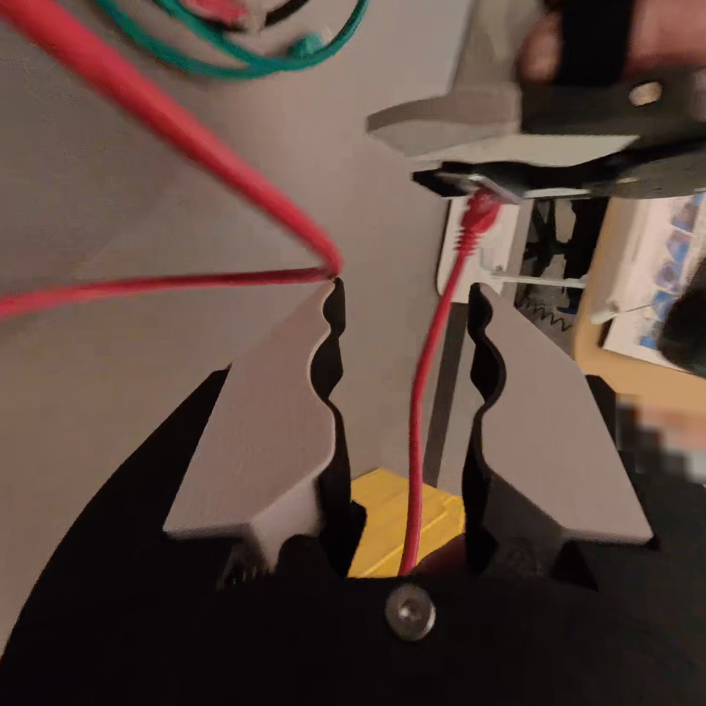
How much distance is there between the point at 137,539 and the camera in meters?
0.067

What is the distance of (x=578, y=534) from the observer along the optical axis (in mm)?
60

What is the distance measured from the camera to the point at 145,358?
25.7cm

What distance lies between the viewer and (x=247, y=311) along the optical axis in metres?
0.293

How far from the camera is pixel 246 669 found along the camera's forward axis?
4.9cm

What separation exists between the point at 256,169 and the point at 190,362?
12.8 centimetres

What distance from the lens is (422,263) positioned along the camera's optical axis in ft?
1.369

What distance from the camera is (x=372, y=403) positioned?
0.421 meters

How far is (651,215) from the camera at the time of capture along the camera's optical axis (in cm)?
33.3

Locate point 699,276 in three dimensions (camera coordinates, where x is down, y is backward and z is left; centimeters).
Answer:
(-3.2, -15.2, -14.4)

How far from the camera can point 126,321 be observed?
24.4cm

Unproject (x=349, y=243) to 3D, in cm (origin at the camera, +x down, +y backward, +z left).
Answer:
(-9.2, -34.1, 0.0)

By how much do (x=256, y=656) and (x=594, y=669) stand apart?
37mm

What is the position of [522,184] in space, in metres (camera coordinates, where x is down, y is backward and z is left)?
(-0.082, -0.185, -0.082)
